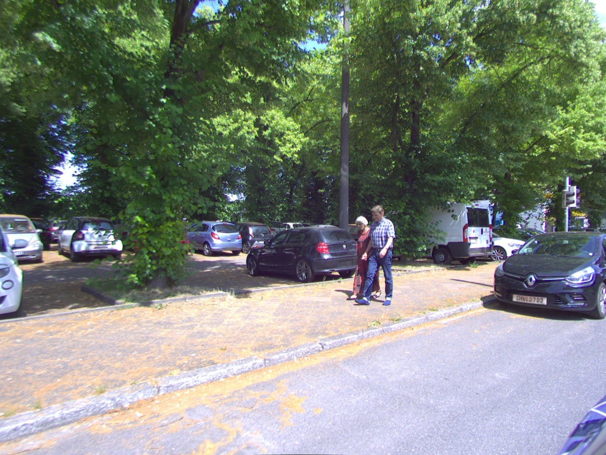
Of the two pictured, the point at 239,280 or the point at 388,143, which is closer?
the point at 239,280

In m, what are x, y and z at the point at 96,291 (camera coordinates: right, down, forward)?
(-4.12, 1.23, 7.49)

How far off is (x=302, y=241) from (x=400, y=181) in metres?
4.58

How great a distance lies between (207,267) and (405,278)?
6.64 meters

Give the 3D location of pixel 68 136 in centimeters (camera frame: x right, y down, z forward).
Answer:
(-1078, -403, 1722)

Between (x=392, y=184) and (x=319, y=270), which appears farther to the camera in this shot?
(x=392, y=184)

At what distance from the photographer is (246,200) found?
23838 mm

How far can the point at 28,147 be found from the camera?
3144 cm

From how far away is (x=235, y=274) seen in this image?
11.8 meters

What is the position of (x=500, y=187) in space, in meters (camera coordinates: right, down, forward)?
(9.55, -1.86, 18.20)

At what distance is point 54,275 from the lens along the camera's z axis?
10.4 m

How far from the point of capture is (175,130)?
6.84 metres

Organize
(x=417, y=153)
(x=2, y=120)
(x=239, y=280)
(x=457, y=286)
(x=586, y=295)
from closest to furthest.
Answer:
(x=586, y=295)
(x=457, y=286)
(x=239, y=280)
(x=417, y=153)
(x=2, y=120)

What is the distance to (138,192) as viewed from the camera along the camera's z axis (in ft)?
23.9

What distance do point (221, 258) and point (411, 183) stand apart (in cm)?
814

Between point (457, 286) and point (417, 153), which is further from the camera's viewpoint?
point (417, 153)

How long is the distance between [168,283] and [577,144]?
15.5 meters

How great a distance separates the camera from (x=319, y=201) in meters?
51.8

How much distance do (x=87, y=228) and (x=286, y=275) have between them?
25.5 ft

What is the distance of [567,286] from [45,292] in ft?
34.0

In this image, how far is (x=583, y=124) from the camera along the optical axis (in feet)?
46.9

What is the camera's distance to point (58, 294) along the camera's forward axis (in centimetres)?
798

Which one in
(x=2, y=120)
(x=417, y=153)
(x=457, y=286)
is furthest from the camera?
(x=2, y=120)
